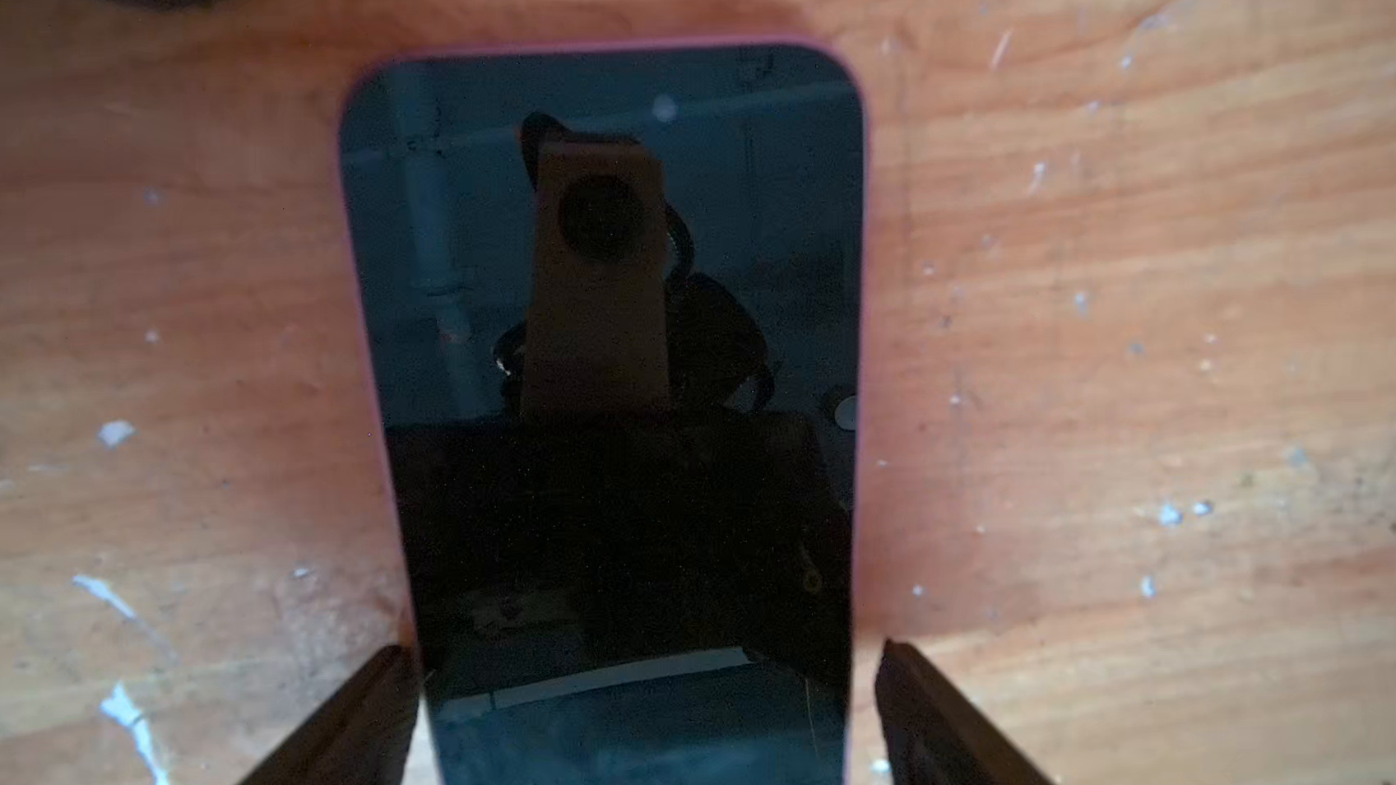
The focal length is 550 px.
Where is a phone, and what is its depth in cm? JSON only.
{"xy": [524, 206], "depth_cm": 7.5}
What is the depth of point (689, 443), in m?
0.085
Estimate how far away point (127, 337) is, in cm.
8.0
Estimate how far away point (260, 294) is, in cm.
8.1
